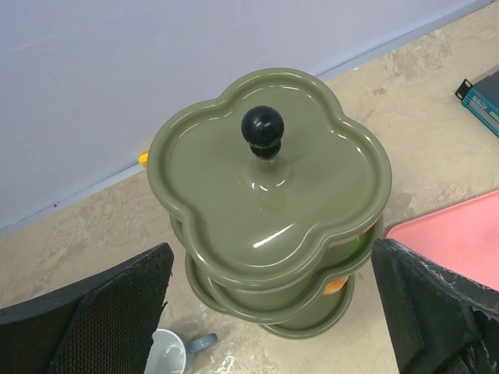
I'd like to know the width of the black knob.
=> 2.8 centimeters
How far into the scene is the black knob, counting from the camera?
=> 22.3 centimeters
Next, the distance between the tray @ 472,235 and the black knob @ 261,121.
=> 43.1 centimeters
